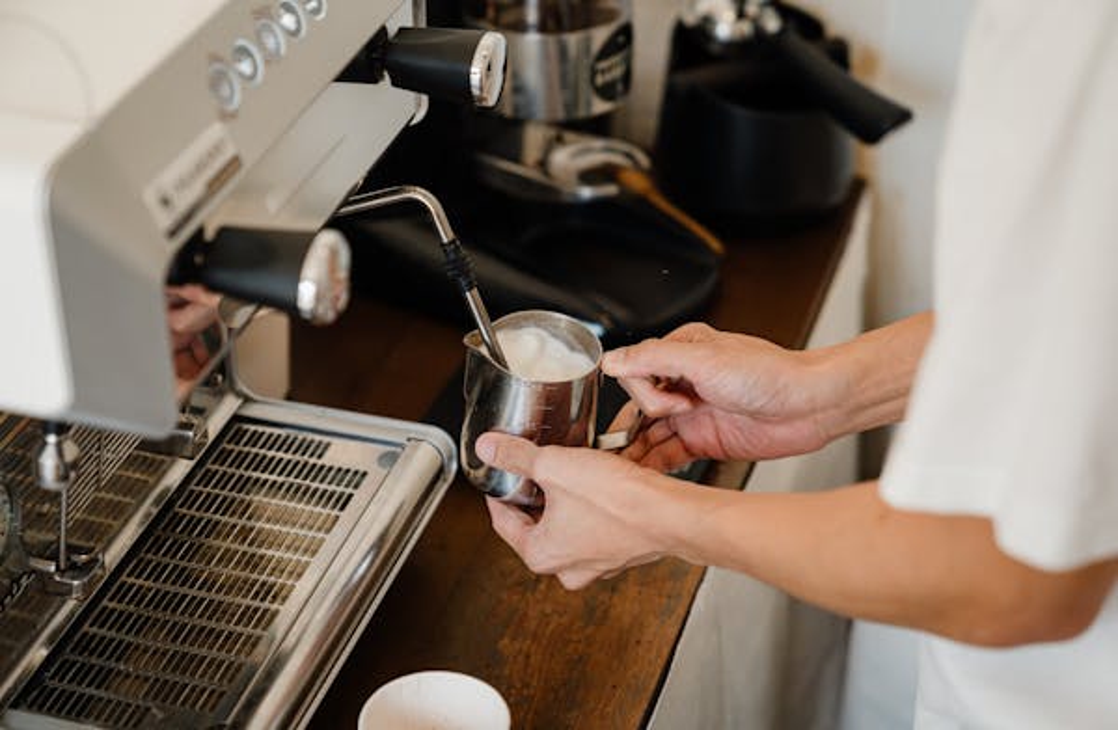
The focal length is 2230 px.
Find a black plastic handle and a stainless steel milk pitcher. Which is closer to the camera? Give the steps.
Black plastic handle: pixel (272, 269), depth ~ 106.6 cm
Stainless steel milk pitcher: pixel (528, 403), depth ~ 130.6 cm
Depths: 106.6 < 130.6
Answer: black plastic handle
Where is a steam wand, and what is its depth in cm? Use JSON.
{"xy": [448, 246], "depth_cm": 127.8}
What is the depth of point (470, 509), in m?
1.56
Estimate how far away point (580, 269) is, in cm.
184.2
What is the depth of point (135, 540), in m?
1.35
